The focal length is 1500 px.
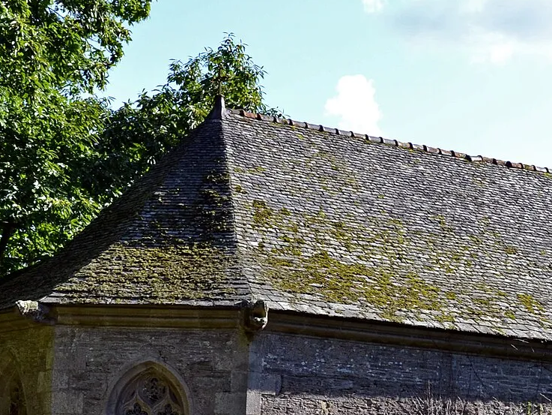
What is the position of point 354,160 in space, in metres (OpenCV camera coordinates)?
(1.14, -0.68, 21.77)

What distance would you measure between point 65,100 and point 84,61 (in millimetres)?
900

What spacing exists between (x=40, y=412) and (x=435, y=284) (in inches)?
213

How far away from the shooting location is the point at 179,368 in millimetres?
17301

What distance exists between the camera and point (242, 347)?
1728 centimetres

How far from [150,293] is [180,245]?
1.14m

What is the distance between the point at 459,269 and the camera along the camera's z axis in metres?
20.3

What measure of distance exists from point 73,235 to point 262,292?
16.7ft

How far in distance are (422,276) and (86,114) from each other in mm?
5998

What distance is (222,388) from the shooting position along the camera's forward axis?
1725 cm

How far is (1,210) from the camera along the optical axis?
2077cm

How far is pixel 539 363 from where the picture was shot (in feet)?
64.5

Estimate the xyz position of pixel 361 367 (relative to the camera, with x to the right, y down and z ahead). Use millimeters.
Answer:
(1038, 1940, 18148)

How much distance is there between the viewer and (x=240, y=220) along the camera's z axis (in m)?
18.7

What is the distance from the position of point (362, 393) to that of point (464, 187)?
5.52m

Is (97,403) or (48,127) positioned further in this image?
(48,127)

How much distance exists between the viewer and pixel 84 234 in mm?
19711

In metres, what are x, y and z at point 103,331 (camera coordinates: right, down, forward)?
(-2.01, 1.45, 17.49)

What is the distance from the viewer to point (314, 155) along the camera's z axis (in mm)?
21232
